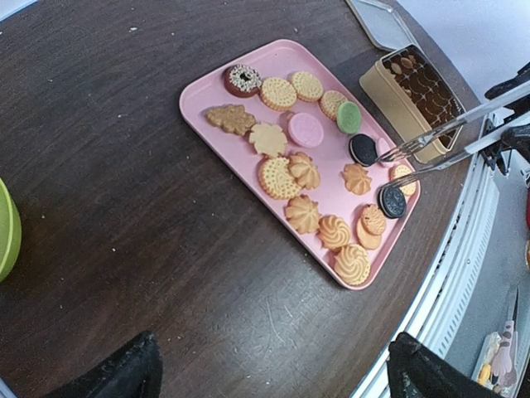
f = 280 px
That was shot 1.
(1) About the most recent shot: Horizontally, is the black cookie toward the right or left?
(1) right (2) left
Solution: (1) right
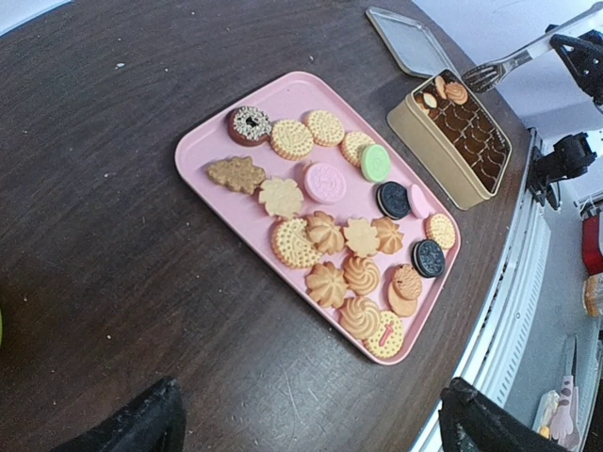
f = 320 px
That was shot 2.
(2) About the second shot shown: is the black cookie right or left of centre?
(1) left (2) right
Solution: (2) right
